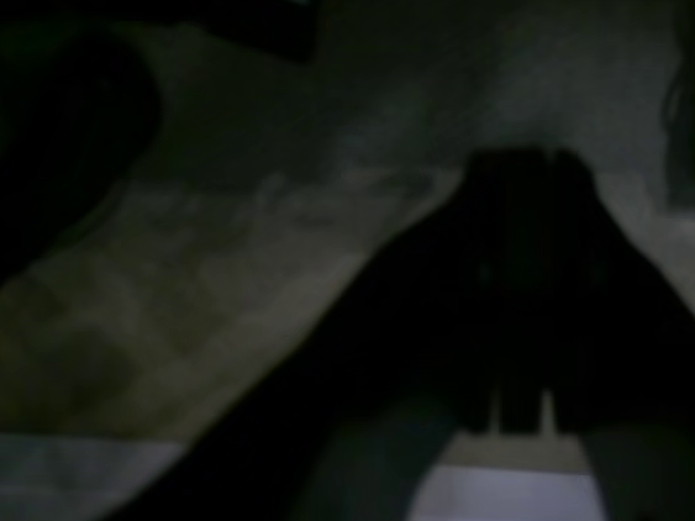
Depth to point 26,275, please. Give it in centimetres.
107.2
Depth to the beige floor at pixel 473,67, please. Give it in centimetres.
64.8
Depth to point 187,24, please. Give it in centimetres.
67.7
